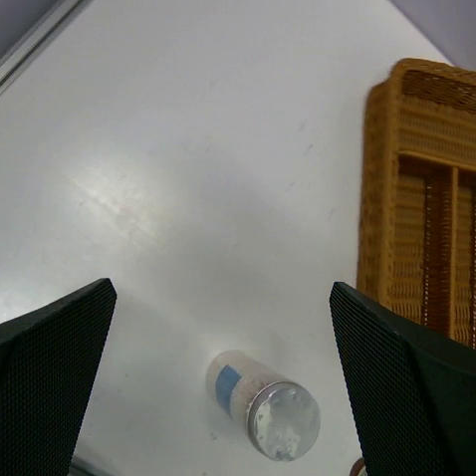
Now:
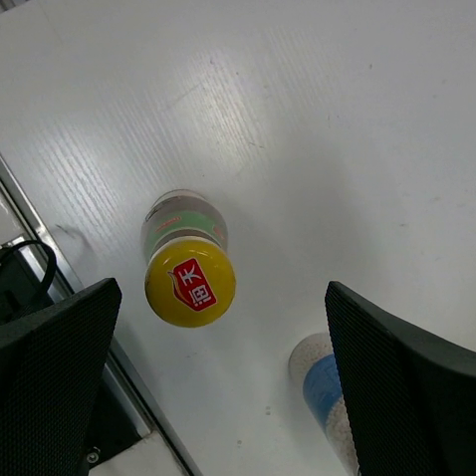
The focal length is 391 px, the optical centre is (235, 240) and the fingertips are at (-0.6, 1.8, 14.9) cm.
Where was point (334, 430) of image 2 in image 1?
[234, 410]
